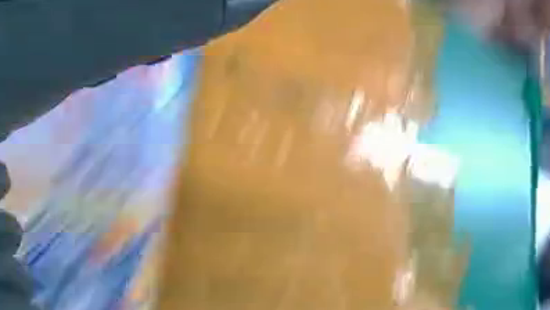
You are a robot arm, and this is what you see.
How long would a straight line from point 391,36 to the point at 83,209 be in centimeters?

about 31.2 cm

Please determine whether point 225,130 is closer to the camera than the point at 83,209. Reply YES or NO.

NO

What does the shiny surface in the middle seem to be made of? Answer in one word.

Plastic

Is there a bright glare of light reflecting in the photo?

Yes, a bright white glare shows right of the centre.

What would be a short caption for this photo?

Blurry close-up of shiny, colourful surfaces

